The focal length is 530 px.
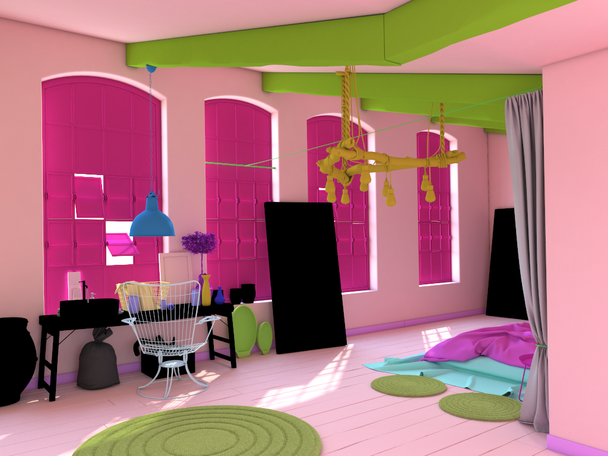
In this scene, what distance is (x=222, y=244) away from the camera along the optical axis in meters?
7.65

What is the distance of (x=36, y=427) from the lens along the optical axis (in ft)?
15.3

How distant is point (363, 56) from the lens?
318 cm

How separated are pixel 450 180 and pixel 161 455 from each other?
846 cm

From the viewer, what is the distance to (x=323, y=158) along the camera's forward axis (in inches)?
347

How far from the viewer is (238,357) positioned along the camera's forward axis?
7265mm

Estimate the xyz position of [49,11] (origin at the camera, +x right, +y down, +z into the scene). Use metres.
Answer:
(-2.35, -2.05, 4.86)

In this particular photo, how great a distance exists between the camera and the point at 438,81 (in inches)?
206

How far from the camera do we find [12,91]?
5.86 m

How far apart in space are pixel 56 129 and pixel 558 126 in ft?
17.9

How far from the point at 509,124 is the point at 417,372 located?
10.7 feet

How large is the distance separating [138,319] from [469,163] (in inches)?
300

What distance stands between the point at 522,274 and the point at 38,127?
5338mm

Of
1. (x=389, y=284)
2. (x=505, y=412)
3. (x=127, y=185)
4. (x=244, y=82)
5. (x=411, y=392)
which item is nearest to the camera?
(x=505, y=412)

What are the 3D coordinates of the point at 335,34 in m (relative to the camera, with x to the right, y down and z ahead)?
(0.20, -1.29, 3.39)

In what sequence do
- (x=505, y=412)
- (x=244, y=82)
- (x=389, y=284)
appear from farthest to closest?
(x=389, y=284) → (x=244, y=82) → (x=505, y=412)

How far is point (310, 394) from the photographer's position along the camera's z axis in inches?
218

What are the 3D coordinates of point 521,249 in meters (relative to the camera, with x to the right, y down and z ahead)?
(1.77, 0.13, 4.30)

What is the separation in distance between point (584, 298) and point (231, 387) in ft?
12.1

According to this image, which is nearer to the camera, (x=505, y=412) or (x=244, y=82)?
(x=505, y=412)

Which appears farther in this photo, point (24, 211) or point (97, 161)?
point (97, 161)

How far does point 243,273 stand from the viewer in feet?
25.8

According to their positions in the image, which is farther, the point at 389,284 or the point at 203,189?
the point at 389,284
